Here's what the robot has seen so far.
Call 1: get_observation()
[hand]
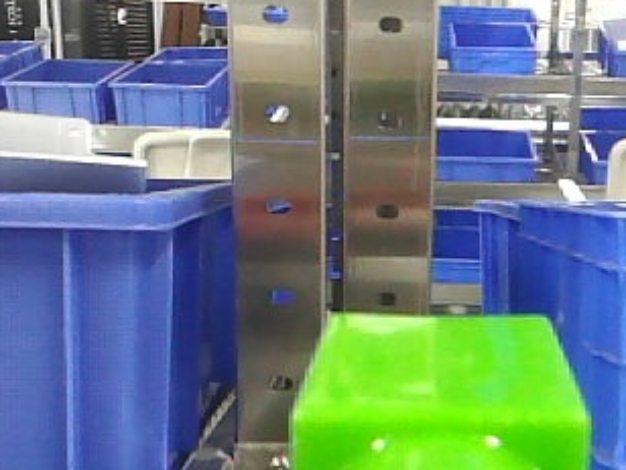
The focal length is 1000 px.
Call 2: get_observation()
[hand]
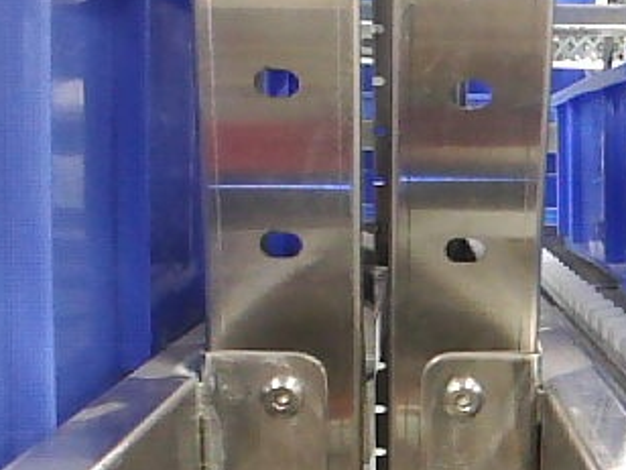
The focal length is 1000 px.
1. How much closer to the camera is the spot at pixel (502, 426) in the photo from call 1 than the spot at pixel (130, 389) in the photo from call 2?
18.2 centimeters
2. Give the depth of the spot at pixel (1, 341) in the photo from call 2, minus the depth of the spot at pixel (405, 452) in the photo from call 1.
16.7 centimeters
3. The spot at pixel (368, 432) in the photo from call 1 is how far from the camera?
9.6 centimeters
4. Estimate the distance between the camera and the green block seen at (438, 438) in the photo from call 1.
9.5 centimeters
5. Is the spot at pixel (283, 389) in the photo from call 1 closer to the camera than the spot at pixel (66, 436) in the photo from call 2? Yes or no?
no
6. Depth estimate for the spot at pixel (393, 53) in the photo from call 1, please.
48.3 centimeters
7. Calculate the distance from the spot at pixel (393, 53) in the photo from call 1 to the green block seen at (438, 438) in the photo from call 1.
40.3 centimeters
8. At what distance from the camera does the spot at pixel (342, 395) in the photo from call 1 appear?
9.9 centimeters
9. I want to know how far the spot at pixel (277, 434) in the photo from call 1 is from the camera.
57.8 centimeters
